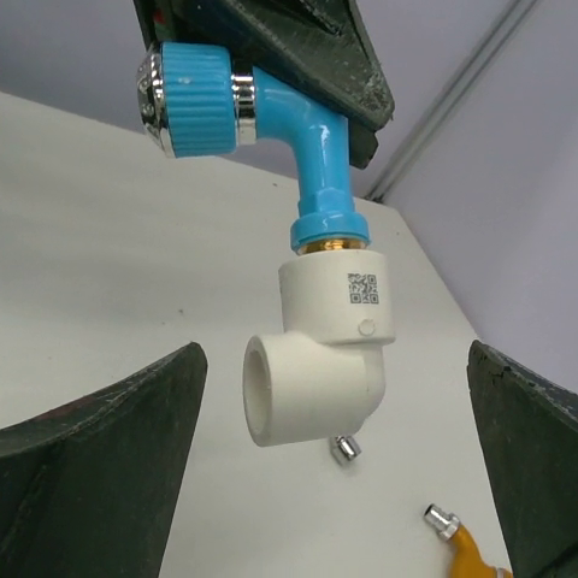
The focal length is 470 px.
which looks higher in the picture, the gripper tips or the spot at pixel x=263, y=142 In the picture, the spot at pixel x=263, y=142 appears higher than the gripper tips.
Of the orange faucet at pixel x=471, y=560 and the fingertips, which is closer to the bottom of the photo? The orange faucet at pixel x=471, y=560 is nearer the bottom of the photo than the fingertips.
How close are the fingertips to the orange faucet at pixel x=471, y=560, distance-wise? Something like 13.9 inches.
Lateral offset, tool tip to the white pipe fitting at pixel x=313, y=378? About 0.3 inches left, I think.
